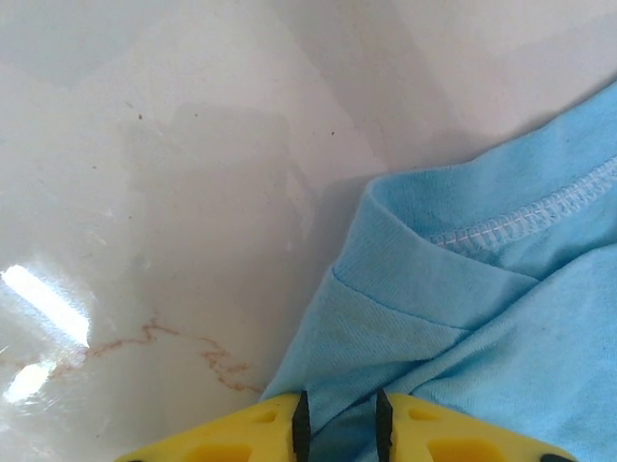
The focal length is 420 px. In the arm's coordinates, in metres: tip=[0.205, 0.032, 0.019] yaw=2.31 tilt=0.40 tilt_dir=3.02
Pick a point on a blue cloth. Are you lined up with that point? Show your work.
Blue cloth: at (501, 287)
Going straight down, the gripper lands at: (342, 414)
Offset right in the picture ~ 0.036 m
Offset up in the picture ~ 0.027 m
Picture right, in the arm's axes = (cos(yaw), sin(yaw)) = (cos(2.31), sin(2.31)) = (-0.674, 0.739)
Picture up, in the arm's axes = (-sin(yaw), cos(yaw)) = (-0.739, -0.674)
Move = offset right * picture right + offset up * picture up = 0.036 * (-0.674, 0.739) + 0.027 * (-0.739, -0.674) = (-0.044, 0.008) m
New position = tip + move = (0.205, 0.032) + (-0.044, 0.008) = (0.161, 0.040) m
Length of the move = sqrt((-0.044)**2 + 0.008**2) = 0.045 m
Lined up (within 0.02 m)? 0.045 >= 0.02, so no
